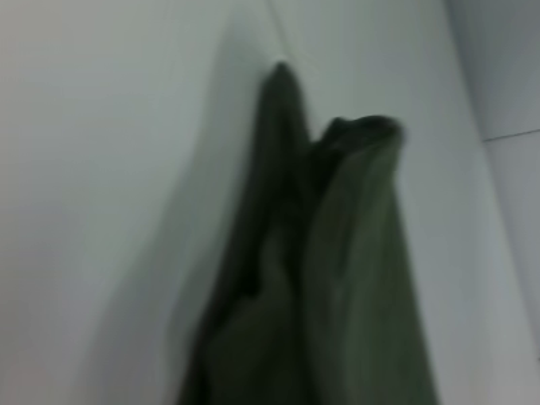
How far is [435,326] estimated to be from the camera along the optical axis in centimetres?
52.9

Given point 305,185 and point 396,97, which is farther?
point 396,97

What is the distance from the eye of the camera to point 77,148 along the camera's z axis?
7.27 inches

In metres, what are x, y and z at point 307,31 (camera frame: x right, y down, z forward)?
(0.017, -0.080, 0.382)

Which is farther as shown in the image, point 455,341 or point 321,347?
point 455,341

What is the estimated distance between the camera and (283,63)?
321 mm

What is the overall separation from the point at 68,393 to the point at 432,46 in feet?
2.10

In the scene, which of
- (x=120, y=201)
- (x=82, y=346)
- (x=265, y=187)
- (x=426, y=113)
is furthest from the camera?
(x=426, y=113)

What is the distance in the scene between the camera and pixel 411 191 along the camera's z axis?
21.27 inches

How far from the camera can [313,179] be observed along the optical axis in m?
0.29

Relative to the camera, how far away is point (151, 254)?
0.21 metres

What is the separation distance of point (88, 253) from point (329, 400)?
0.08 m

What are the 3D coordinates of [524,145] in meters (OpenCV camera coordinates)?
(0.302, -0.068, 1.000)

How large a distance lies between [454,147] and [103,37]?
0.59 m

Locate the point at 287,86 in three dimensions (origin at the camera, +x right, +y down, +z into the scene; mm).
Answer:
(7, -45, 315)

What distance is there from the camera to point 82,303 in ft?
0.58

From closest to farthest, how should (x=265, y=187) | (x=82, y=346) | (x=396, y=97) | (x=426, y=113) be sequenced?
1. (x=82, y=346)
2. (x=265, y=187)
3. (x=396, y=97)
4. (x=426, y=113)

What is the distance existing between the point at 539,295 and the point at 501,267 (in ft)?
0.73

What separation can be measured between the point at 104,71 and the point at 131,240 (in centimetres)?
4.3

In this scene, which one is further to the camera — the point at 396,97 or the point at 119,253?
the point at 396,97

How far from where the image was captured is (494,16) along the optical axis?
907mm

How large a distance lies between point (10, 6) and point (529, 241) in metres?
1.00

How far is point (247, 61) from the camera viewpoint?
301mm
